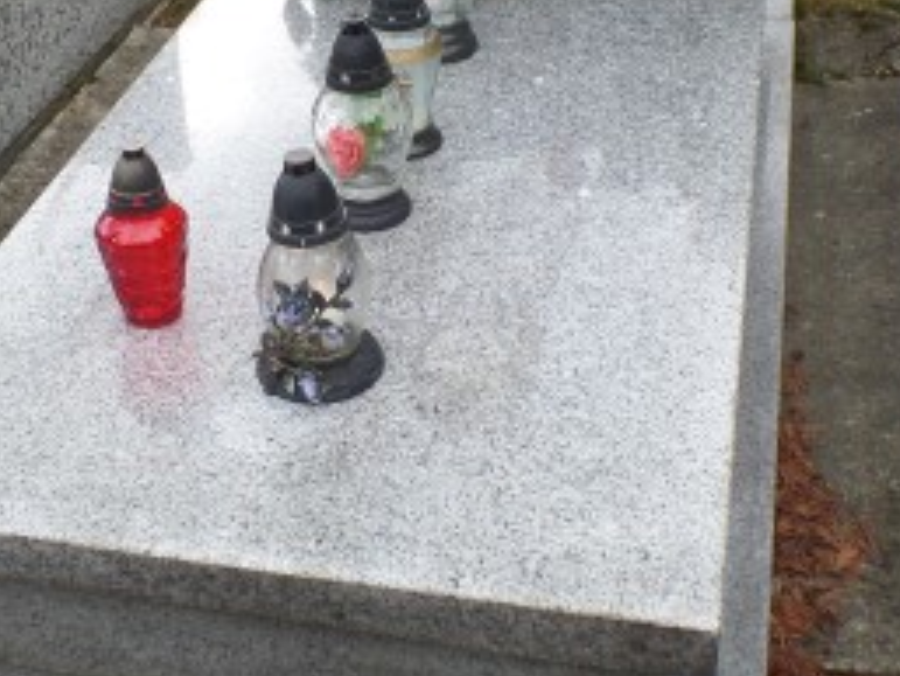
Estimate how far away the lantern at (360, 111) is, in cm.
180.5
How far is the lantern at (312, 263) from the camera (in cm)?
155.6
